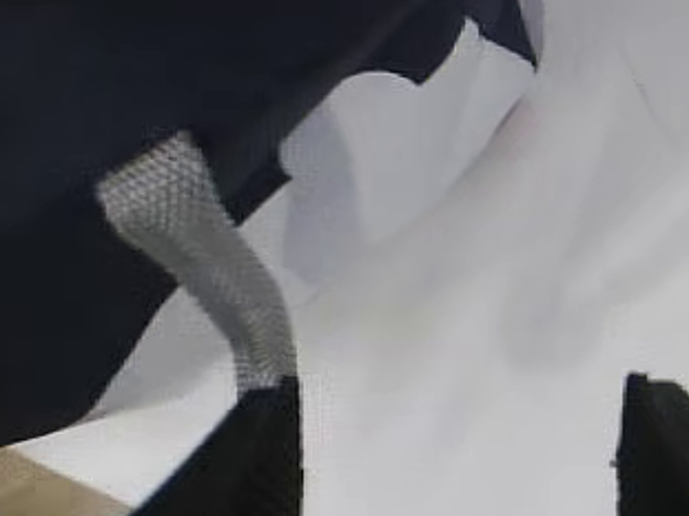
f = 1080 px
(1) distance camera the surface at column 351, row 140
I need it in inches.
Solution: 11.3 in.
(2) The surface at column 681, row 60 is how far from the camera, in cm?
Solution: 37.3 cm.
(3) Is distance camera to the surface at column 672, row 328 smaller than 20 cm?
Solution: No.
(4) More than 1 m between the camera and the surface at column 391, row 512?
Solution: No.
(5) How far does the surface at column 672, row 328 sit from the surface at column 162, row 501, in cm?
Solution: 30.8 cm.
